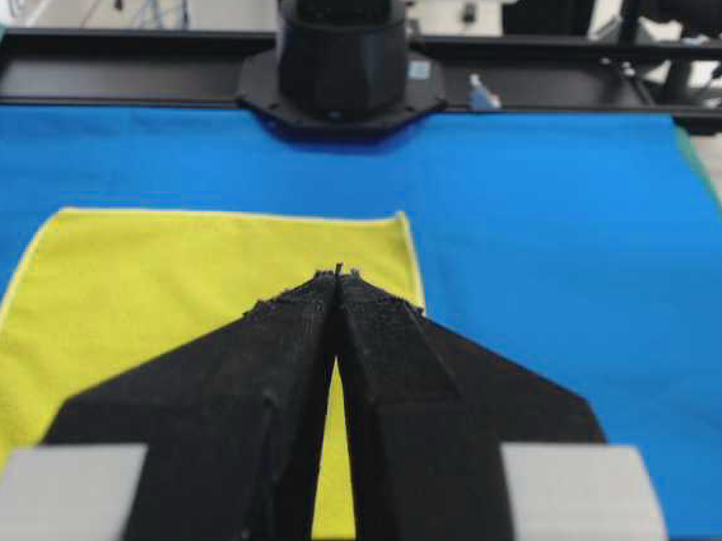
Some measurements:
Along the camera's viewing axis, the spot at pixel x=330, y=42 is 27.0 inches out.
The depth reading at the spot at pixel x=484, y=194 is 26.1 inches.
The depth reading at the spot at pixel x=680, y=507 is 3.6 inches.
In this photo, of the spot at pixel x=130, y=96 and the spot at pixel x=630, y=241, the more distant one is the spot at pixel x=130, y=96.
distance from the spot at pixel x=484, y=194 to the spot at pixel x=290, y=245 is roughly 6.8 inches
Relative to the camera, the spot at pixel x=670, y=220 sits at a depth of 25.3 inches.
